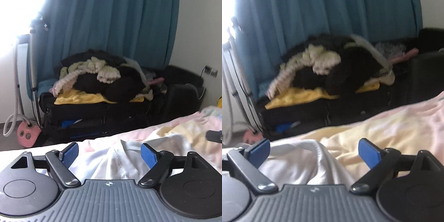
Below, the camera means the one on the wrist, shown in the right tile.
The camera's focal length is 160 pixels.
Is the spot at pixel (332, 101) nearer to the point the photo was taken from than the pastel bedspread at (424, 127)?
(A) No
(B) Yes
A
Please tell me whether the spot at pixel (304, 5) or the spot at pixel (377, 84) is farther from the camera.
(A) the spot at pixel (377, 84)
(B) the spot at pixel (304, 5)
B
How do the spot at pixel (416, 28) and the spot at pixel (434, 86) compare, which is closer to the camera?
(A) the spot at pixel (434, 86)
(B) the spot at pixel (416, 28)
A
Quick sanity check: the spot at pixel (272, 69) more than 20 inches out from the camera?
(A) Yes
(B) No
A
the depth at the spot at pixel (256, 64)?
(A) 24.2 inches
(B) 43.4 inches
B
